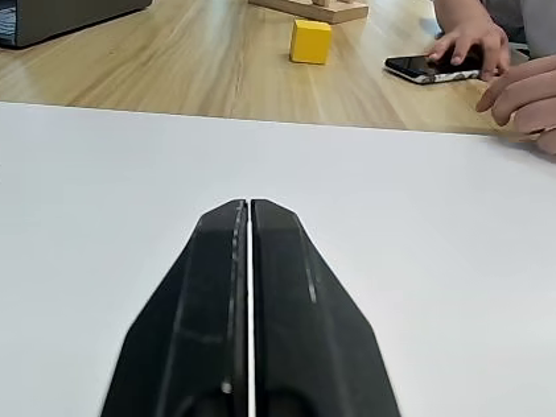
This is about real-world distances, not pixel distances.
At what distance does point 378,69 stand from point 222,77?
0.730 feet

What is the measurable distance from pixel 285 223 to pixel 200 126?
0.927 feet

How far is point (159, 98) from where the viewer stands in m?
0.379

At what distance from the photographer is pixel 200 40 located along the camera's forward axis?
0.555 m

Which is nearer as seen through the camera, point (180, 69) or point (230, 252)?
point (230, 252)

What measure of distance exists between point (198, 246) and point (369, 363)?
1.33 inches

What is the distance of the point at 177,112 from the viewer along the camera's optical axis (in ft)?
1.184

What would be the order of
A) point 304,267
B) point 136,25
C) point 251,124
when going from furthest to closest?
1. point 136,25
2. point 251,124
3. point 304,267

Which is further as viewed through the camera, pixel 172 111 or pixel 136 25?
pixel 136 25

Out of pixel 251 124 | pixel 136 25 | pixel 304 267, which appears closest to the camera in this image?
pixel 304 267

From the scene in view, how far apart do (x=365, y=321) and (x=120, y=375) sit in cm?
3.7

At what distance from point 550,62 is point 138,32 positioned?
1.588ft

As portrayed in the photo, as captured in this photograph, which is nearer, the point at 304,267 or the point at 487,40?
the point at 304,267

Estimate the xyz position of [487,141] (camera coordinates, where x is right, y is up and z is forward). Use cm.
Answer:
(19.1, 6.2, 39.1)

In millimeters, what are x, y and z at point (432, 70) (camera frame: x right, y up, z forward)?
(197, 178, 540)

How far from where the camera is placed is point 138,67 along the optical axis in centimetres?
43.5

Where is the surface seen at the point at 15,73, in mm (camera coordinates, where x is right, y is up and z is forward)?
(-265, 137, 379)

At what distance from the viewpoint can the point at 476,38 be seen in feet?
1.923

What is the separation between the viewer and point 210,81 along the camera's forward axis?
43.1cm

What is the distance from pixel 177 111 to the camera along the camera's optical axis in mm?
361

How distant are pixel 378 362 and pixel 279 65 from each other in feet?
1.593

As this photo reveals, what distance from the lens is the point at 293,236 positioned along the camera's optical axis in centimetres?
7.6

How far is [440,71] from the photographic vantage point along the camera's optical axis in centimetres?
54.4
